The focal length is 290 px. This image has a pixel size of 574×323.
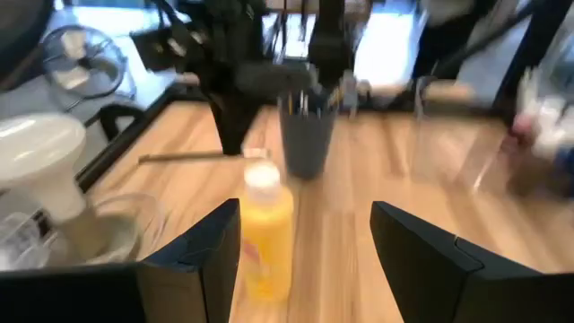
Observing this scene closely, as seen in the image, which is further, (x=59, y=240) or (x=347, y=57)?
(x=347, y=57)

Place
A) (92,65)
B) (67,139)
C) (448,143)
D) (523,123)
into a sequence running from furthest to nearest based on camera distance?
(92,65), (448,143), (523,123), (67,139)

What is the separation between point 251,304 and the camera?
306mm

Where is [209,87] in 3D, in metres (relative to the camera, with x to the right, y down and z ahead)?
(-0.077, -0.074, 0.281)

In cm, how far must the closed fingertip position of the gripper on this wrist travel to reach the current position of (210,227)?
4.4

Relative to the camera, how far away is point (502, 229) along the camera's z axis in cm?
38.4

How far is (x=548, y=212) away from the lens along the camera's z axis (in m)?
0.41

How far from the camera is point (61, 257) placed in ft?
1.08

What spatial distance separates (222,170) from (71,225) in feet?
0.72

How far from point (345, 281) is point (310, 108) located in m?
0.24

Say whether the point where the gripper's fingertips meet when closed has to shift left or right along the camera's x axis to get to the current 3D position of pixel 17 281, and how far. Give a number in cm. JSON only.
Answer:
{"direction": "left", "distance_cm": 4.3}

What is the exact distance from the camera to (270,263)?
0.25 metres

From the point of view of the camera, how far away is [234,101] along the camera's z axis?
275 millimetres

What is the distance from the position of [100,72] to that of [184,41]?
8.926 feet

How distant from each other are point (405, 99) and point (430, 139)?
4.86 inches

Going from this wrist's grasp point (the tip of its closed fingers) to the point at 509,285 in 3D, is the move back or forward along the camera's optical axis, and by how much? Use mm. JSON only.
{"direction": "back", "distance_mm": 62}

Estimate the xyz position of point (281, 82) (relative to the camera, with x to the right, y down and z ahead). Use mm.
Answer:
(-6, -62, 219)

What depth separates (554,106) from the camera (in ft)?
1.43

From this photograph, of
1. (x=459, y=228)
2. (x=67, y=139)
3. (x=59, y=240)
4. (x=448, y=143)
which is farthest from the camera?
(x=448, y=143)

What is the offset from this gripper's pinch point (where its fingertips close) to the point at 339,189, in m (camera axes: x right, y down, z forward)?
(0.067, 0.020, 0.334)

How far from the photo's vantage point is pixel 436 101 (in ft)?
2.01

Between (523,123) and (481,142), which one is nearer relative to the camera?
(523,123)

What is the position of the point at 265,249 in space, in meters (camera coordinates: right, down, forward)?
(-0.019, 0.071, 0.240)

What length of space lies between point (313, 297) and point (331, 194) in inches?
6.42

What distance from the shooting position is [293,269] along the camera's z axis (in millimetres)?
338

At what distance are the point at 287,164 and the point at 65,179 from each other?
11.34 inches
